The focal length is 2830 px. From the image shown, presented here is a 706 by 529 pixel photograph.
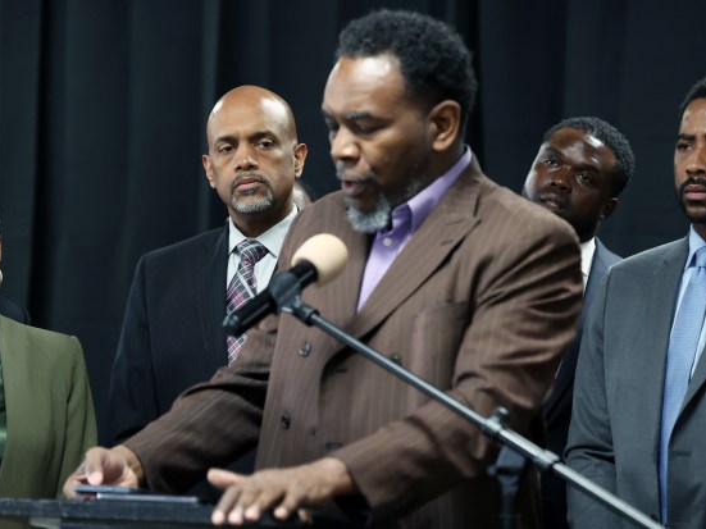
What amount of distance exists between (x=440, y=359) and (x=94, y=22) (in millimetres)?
5330

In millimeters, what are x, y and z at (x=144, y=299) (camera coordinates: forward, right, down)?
(7763, -573, 95)

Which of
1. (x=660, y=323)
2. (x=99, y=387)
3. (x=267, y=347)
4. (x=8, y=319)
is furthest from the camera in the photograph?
(x=99, y=387)

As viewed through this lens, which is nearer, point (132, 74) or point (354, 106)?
point (354, 106)

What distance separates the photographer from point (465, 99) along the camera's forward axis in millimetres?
5081

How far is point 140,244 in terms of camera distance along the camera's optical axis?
974 centimetres

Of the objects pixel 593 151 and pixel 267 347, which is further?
pixel 593 151

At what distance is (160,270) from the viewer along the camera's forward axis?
7778 mm

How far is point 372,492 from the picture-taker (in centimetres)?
431

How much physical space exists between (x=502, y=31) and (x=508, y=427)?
5070 mm

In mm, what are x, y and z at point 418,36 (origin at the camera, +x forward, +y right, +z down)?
(4946, 114, -399)

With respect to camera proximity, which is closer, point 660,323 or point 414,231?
point 414,231

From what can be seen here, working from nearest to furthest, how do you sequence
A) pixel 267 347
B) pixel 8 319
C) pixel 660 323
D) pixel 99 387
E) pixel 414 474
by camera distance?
pixel 414 474 < pixel 267 347 < pixel 660 323 < pixel 8 319 < pixel 99 387

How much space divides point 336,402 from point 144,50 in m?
5.07

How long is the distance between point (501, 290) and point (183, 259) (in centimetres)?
310

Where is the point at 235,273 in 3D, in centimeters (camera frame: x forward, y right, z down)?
(764, -32, 2)

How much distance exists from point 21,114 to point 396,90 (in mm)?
5176

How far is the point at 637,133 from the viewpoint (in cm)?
905

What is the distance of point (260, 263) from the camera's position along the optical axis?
767 centimetres

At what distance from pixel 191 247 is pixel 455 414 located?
340cm

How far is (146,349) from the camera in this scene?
25.1ft

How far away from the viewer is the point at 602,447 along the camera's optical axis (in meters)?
6.68

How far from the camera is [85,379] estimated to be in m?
7.95
